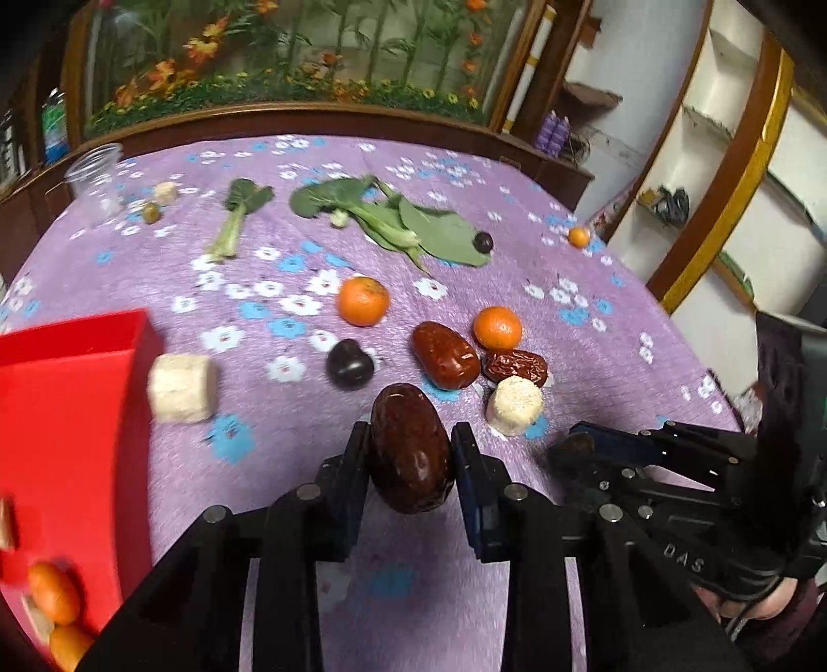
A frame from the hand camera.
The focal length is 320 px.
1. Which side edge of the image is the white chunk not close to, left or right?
Right.
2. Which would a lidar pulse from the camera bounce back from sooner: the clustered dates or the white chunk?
The white chunk.
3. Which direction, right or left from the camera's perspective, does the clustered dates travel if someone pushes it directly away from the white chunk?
Right.
